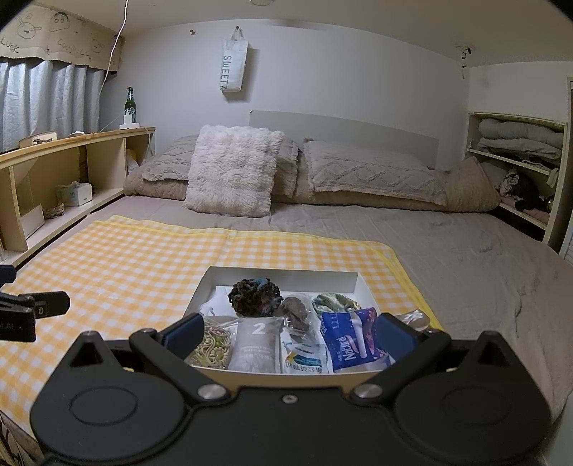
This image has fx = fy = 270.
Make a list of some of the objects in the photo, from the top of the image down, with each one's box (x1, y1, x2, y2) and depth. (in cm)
1. white tote bag: [220, 27, 248, 92], 106.6 cm
2. green glass bottle: [124, 87, 136, 123], 115.6 cm
3. fluffy white pillow: [184, 125, 284, 217], 95.7 cm
4. beige pillow: [272, 137, 299, 198], 112.1 cm
5. beige pillow: [304, 141, 447, 206], 114.6 cm
6. beige pillow: [446, 157, 500, 212], 119.5 cm
7. beige pillow: [124, 165, 188, 201], 104.2 cm
8. yellow checkered cloth: [0, 216, 439, 434], 53.5 cm
9. blue tissue pack: [321, 308, 390, 371], 34.6 cm
10. beige cord bundle: [187, 325, 231, 368], 35.2 cm

